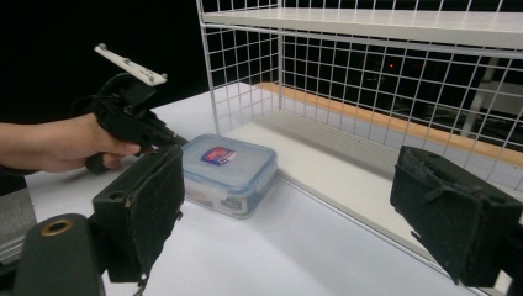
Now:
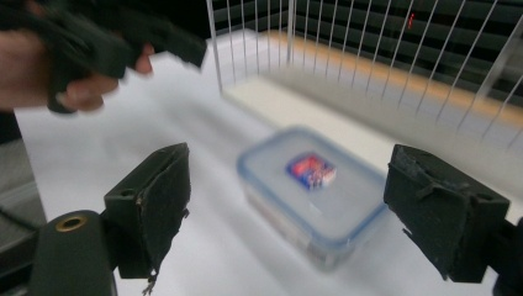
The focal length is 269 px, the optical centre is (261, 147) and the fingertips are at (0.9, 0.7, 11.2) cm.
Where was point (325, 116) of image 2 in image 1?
[316, 158]
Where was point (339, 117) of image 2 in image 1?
[330, 159]
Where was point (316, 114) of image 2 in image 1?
[308, 156]
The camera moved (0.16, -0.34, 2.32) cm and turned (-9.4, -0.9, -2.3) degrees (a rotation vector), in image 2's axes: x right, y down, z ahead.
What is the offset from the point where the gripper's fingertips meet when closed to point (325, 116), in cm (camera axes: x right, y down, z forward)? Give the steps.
Match in image 1: (316, 158)
Lens distortion: small
Corrected for the turn = (316, 158) rotated by (9.4, 0.9, 2.3) degrees = (321, 116)
Disparity in x = 321 - 325 = -4 px, too small to triangulate
Estimated depth ≈ 36.1 cm
Right of the camera = (x - centre x) * depth / focal length = (325 - 261) * 36.1 / 269 = 8.6 cm
Down from the camera = (y - centre y) * depth / focal length = (116 - 147) * 36.1 / 269 = -4.2 cm
Offset = (right, down, depth) - fingertips = (8.6, -4.2, 36.1) - (0.9, 0.7, 11.2) = (7.7, -4.9, 24.9) cm
Would the fingertips close on that exact spot? no
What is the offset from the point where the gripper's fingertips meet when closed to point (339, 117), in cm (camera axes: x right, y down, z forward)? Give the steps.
Match in image 1: (330, 159)
Lens distortion: small
Corrected for the turn = (330, 159) rotated by (9.4, 0.9, 2.3) degrees = (335, 118)
Disparity in x = 335 - 339 = -4 px, too small to triangulate
Estimated depth ≈ 35.6 cm
Right of the camera ≈ 10.5 cm
Down from the camera ≈ -4.0 cm
Offset = (right, down, depth) - fingertips = (10.5, -4.0, 35.6) - (0.9, 0.7, 11.2) = (9.6, -4.7, 24.4) cm
Would the fingertips close on that exact spot? no
